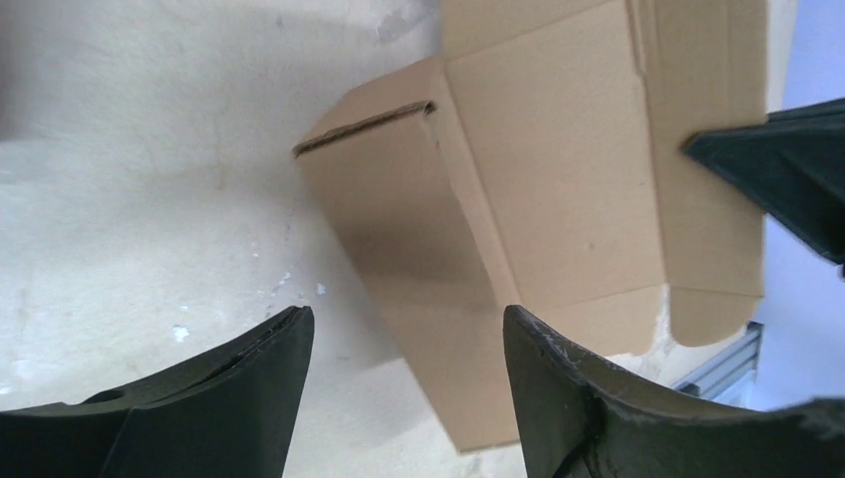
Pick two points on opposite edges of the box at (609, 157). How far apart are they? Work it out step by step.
Actual span ≈ 19.2 cm
Edge pixels: (362, 277), (764, 82)
Span in the image = √((764 − 362)² + (277 − 82)²) = 447 px
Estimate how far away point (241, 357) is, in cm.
9.4
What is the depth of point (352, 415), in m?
0.269
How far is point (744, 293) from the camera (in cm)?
23.3
